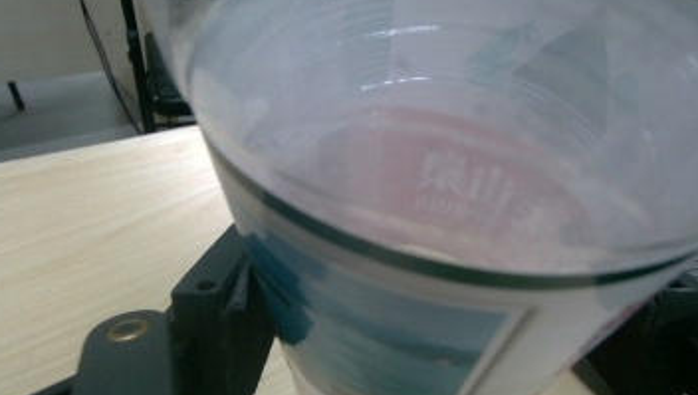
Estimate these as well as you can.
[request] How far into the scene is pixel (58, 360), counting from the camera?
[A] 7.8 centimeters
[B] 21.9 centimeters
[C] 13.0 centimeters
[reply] [B] 21.9 centimeters
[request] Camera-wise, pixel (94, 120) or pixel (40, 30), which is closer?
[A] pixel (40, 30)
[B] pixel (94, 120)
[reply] [A] pixel (40, 30)
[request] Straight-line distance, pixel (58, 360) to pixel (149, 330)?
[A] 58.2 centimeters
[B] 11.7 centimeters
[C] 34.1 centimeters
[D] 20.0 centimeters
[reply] [D] 20.0 centimeters
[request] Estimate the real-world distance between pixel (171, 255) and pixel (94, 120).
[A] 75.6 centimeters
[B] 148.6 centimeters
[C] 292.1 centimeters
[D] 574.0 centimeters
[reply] [B] 148.6 centimeters
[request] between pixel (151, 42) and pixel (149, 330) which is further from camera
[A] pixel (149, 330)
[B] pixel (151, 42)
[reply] [B] pixel (151, 42)
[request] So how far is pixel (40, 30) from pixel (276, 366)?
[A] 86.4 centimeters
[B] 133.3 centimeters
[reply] [B] 133.3 centimeters
